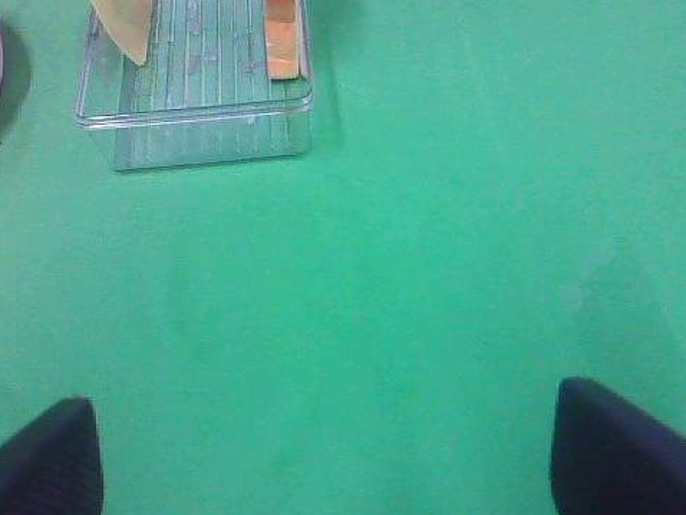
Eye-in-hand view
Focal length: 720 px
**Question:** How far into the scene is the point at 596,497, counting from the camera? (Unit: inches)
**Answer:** 4.2 in.

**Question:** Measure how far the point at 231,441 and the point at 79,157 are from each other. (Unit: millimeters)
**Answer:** 210 mm.

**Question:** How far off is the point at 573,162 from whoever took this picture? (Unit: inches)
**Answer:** 16.9 in.

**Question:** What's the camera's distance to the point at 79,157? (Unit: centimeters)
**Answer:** 43.8 cm.

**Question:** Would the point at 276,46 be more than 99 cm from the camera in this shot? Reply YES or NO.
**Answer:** NO.

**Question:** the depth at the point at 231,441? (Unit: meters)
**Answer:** 0.339 m.

